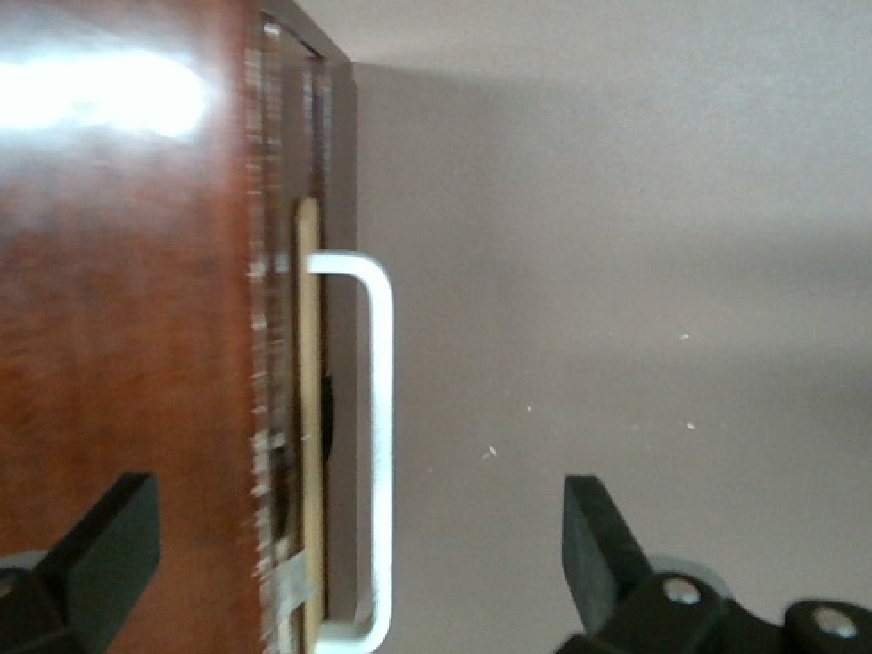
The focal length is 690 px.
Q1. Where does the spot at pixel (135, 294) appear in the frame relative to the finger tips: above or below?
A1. Above.

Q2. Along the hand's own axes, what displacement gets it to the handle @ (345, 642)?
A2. 14 mm to the left; 109 mm down; 108 mm forward.

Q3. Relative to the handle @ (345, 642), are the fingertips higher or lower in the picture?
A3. Higher.

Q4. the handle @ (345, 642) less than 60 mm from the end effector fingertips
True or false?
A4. False.

